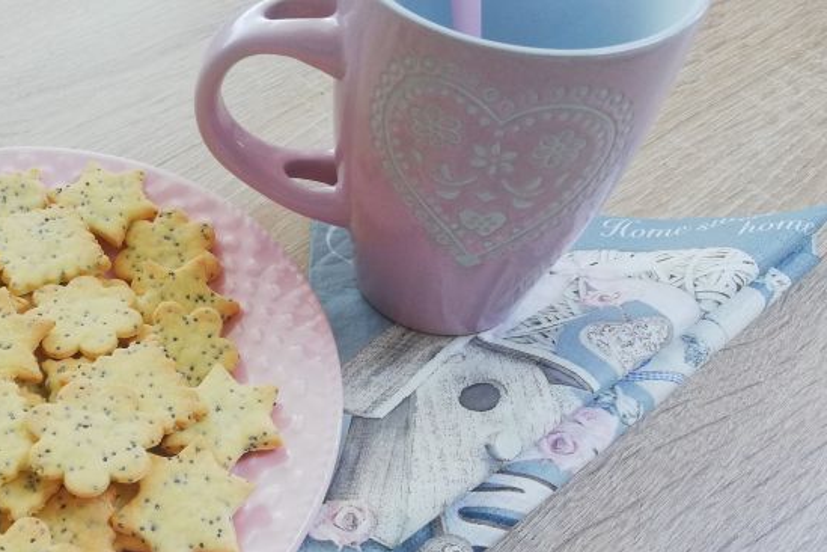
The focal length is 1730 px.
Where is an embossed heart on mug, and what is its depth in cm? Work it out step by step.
Location: (491, 156)
Endpoints: (377, 144), (609, 165)
Size in pixels = √((609 − 377)² + (165 − 144)²) = 233 px
Real size ≈ 6.5 cm
Distance from the camera = focal length × real size / size in pixels = 1730 × 6.5 / 233 = 48.3 cm
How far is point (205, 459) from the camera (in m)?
0.50
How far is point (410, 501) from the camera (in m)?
0.51
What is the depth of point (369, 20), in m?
0.48
